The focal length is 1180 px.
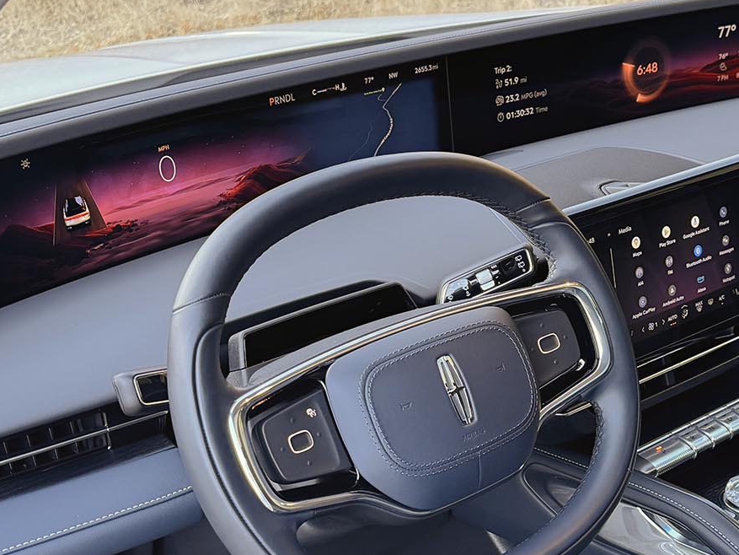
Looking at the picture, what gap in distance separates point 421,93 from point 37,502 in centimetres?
97

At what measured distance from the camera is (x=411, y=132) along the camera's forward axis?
200 cm

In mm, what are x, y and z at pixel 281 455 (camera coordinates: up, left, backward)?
(-173, 84, -1158)

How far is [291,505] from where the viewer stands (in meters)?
1.13

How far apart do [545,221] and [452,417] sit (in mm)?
248

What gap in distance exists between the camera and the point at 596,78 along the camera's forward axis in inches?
88.5

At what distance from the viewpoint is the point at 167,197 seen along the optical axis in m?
1.73

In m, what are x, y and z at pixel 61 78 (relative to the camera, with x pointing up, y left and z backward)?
(0.29, 0.45, -1.83)

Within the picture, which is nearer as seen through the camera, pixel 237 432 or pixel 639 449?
pixel 237 432

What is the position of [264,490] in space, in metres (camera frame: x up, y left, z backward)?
(-0.20, 0.10, -1.11)

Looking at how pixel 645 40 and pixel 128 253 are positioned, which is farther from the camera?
pixel 645 40

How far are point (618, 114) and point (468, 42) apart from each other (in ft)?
1.47

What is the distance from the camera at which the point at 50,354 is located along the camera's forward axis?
4.70ft

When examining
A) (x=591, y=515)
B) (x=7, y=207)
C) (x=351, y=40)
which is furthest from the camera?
(x=351, y=40)

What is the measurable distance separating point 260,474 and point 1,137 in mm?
628

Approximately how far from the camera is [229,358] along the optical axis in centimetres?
121

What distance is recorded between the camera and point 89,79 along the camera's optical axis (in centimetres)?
182

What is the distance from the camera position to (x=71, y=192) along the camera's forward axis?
1.63 meters

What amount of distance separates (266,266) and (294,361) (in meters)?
0.40

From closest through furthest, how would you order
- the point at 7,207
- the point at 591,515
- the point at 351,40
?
the point at 591,515, the point at 7,207, the point at 351,40

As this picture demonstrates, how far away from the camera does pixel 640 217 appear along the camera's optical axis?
66.8 inches

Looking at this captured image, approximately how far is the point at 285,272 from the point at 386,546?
0.53 metres

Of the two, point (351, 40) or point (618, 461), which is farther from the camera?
point (351, 40)
